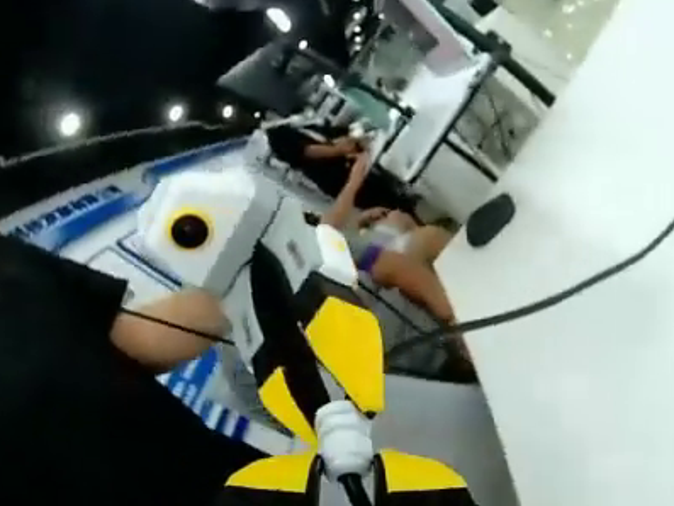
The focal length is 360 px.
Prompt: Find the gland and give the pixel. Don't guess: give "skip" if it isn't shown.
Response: column 340, row 440

